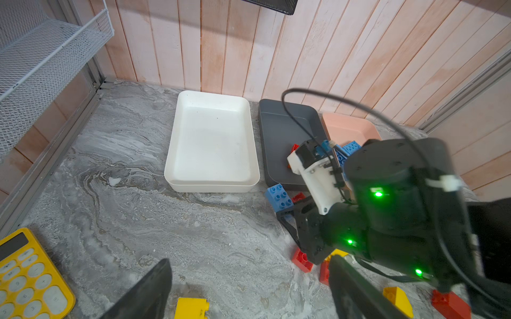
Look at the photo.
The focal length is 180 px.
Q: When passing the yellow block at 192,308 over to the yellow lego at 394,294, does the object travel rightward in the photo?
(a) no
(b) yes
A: (b)
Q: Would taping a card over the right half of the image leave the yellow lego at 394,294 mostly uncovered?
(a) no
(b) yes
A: (a)
